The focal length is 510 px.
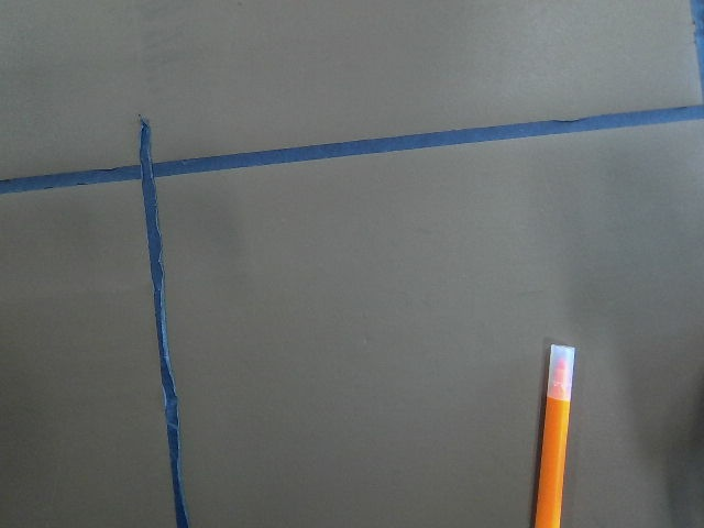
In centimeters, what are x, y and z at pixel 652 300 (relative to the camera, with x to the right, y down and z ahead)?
(21.1, 2.4, 35.9)

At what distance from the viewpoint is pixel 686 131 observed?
0.360 meters

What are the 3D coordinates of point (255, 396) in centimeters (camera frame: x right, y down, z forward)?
(-6.8, 9.1, 36.0)

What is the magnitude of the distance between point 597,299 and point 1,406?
0.428 metres

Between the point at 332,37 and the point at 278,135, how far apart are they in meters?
0.079

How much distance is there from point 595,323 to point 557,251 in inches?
2.27

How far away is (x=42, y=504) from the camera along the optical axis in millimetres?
360

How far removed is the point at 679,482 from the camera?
0.358 m

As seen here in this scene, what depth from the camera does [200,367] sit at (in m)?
0.361

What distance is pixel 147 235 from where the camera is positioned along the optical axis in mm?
362

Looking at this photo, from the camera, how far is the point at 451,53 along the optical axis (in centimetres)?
36.2

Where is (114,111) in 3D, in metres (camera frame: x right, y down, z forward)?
(-0.169, -0.110, 0.362)

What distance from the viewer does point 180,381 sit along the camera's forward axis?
36.0 cm

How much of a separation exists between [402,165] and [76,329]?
258 mm

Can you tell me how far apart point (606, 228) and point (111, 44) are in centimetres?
37.4

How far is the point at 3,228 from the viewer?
36.2cm

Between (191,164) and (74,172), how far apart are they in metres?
0.084

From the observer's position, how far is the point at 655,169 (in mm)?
360
